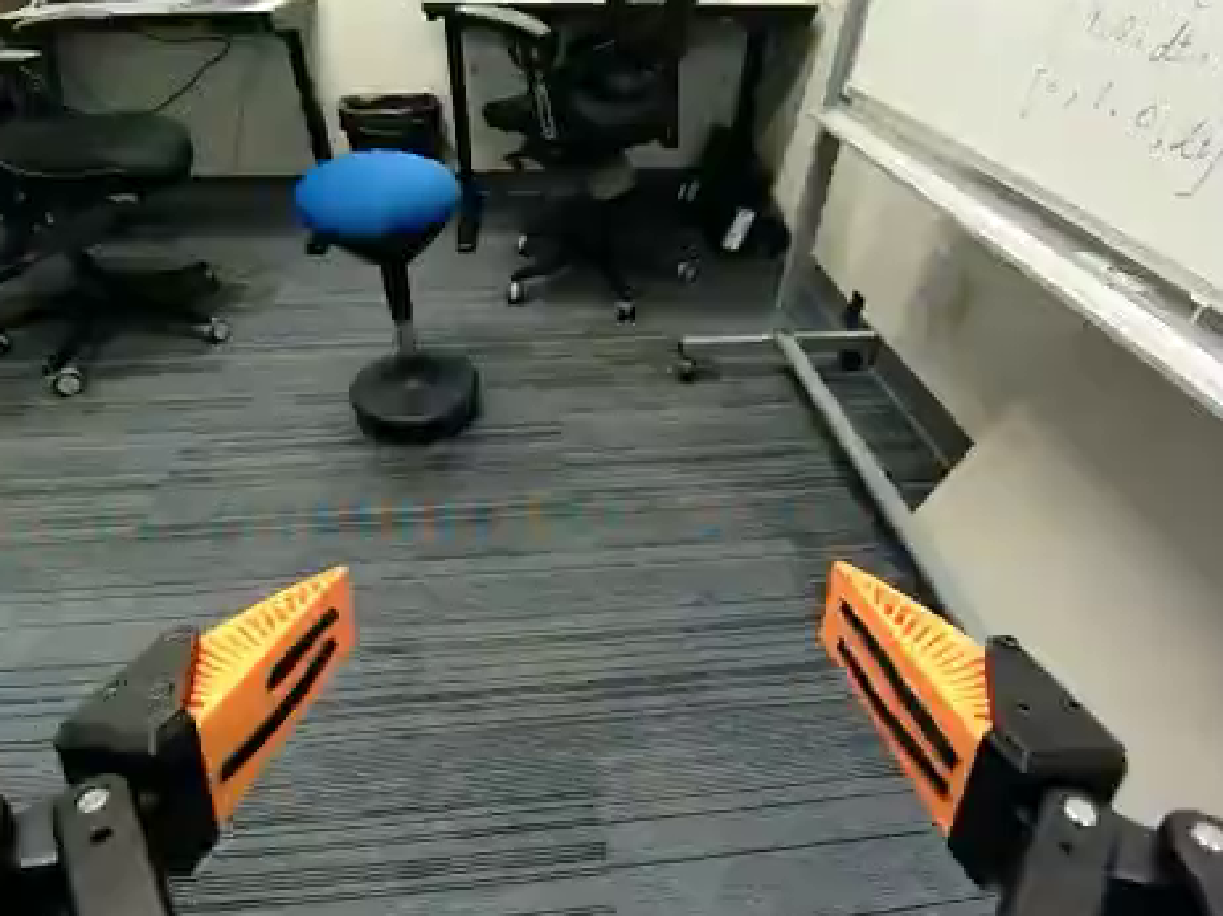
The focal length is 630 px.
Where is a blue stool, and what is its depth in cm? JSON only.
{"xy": [377, 207], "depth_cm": 115.6}
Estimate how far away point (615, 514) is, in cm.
134.9
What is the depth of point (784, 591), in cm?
120.3
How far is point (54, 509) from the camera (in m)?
1.34
